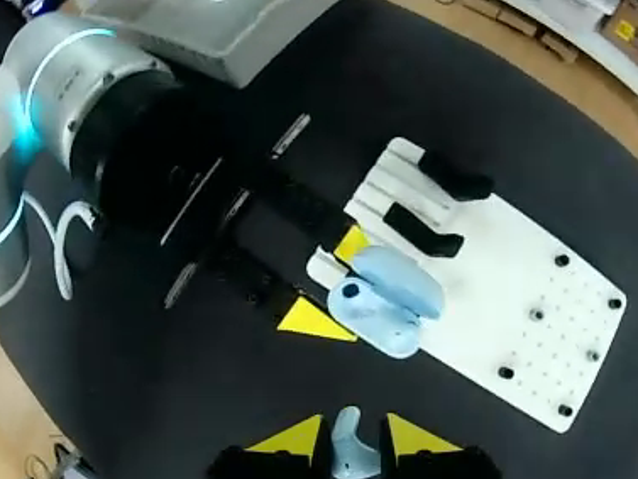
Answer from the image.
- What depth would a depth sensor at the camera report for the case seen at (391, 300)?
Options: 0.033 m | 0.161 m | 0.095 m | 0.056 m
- 0.161 m
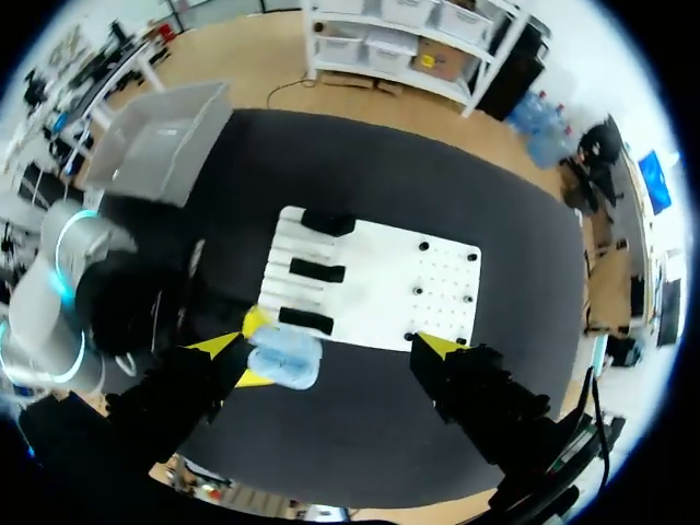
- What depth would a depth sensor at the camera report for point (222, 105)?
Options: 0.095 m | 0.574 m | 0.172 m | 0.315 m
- 0.315 m
